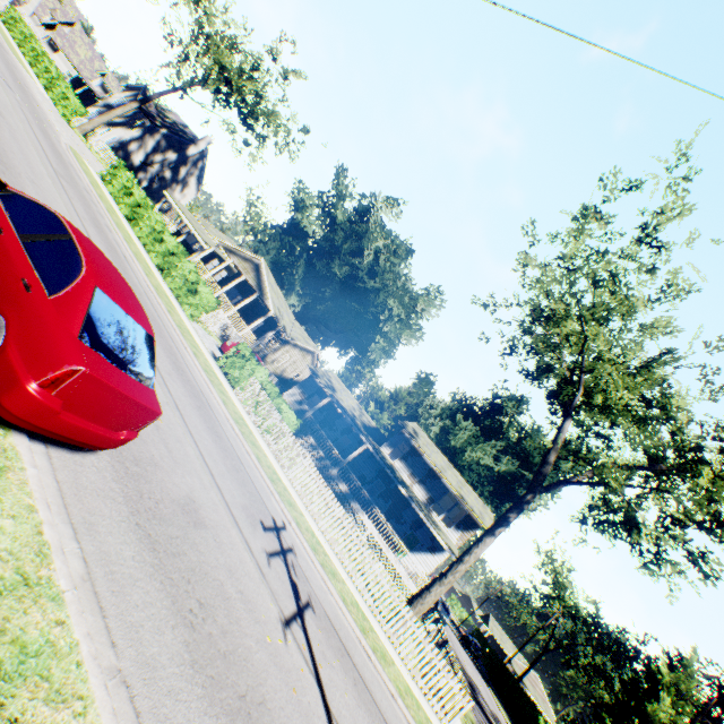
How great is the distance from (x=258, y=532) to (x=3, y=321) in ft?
22.2

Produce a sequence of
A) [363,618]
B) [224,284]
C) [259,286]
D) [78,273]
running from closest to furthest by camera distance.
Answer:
[78,273] → [363,618] → [259,286] → [224,284]

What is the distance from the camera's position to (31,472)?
375 centimetres

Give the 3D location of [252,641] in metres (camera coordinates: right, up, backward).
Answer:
(-1.66, -4.25, -5.50)

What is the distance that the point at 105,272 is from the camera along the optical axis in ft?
15.5

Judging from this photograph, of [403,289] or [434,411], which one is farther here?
[403,289]

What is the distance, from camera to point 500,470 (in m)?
44.5

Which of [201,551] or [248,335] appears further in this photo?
[248,335]

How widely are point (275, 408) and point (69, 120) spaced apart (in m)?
34.5

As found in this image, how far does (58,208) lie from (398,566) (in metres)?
26.1

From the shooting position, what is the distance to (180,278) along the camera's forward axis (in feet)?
71.9

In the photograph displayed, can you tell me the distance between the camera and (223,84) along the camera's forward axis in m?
33.0

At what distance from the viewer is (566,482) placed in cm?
1609

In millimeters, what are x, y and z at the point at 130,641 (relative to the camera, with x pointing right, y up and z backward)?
(-2329, -2819, -3645)

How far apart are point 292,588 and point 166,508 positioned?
13.3 ft

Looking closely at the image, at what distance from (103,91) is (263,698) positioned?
69123 millimetres

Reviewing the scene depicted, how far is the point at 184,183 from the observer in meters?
50.5

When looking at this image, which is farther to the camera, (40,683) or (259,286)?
(259,286)

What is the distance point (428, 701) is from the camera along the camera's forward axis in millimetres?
12055

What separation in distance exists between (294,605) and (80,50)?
82993mm

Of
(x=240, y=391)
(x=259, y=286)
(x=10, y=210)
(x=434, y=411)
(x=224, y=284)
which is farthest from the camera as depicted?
(x=434, y=411)

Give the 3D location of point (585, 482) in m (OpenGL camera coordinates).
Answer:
(9.58, -5.17, -15.52)

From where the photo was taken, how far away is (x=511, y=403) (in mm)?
50594
